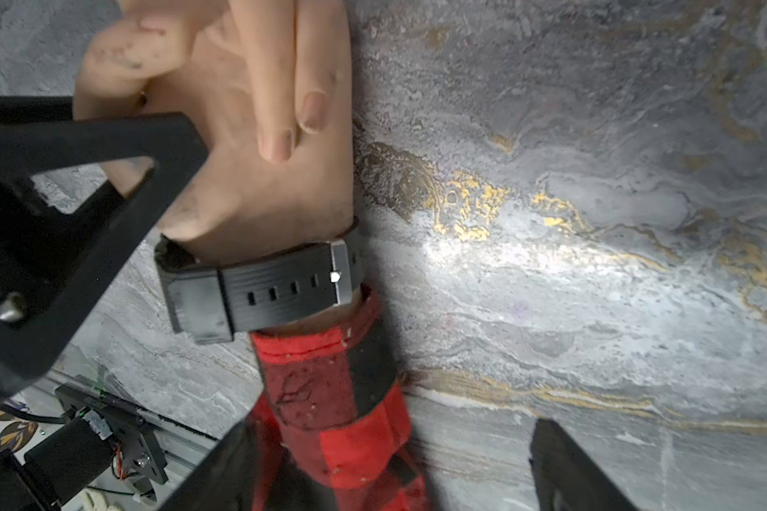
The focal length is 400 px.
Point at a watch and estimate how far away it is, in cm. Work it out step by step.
Position in the image: (269, 287)
Edge pixels: (164, 294), (361, 280)
Size in the image = √((361 − 164)² + (294 − 280)²) = 197 px
Actual size ≈ 7.1 cm
Distance from the camera = focal length × actual size ÷ size in the image = 400 × 7.1 ÷ 197 = 14.4 cm
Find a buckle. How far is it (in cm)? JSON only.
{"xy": [341, 276], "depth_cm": 15.5}
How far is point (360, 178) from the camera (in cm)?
16.8
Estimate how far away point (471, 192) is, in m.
0.147
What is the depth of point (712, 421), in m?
0.134
